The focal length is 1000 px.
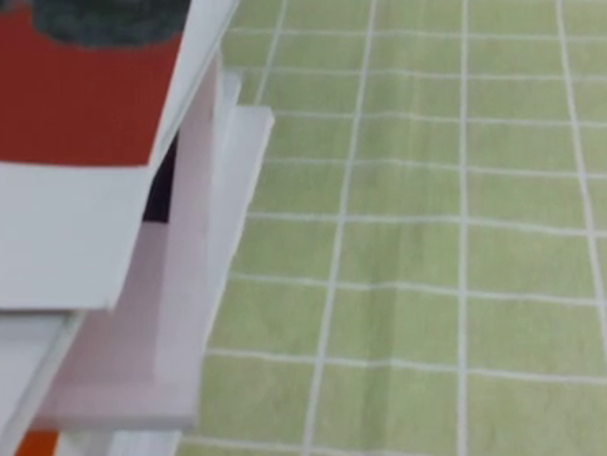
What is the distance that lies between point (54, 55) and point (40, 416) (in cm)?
7.5

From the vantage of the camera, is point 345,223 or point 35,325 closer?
point 35,325

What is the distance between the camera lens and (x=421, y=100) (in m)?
0.459

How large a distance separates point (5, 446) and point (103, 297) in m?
0.026

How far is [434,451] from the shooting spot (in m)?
0.302

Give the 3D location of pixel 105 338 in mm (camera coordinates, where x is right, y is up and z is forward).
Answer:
(-34, -19, 171)

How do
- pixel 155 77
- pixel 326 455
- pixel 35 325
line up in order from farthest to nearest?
pixel 326 455
pixel 155 77
pixel 35 325

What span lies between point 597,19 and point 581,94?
2.84 inches

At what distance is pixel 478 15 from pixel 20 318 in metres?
0.418

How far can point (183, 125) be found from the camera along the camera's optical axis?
22.1 centimetres

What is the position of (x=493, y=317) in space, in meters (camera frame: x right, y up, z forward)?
(0.065, -0.031, 0.348)

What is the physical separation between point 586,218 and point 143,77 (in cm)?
24.3

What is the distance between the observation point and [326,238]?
382mm

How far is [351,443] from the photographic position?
0.304 metres

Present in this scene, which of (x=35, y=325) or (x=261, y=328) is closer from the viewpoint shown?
(x=35, y=325)

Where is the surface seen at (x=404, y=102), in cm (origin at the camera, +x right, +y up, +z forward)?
(4.5, 5.6, 45.8)

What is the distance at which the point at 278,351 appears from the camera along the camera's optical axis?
1.098 ft

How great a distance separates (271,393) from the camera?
12.62 inches

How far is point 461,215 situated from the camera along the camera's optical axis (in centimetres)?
39.1

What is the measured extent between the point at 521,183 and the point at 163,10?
9.05 inches

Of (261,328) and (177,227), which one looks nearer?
(177,227)

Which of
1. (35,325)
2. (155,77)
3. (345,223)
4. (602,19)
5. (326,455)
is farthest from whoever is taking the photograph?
(602,19)

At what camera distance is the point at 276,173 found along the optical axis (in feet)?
1.364
